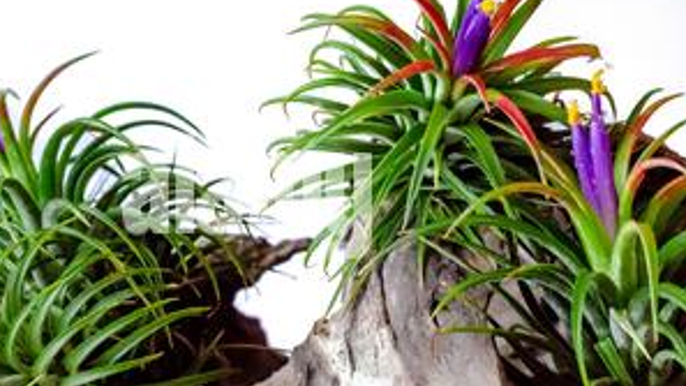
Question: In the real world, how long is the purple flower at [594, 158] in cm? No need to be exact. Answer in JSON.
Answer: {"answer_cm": 4}

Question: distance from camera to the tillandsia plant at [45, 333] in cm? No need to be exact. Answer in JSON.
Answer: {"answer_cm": 48}

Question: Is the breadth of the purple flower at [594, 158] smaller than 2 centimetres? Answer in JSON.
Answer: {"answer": true}

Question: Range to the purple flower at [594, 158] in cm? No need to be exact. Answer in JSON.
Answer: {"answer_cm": 43}

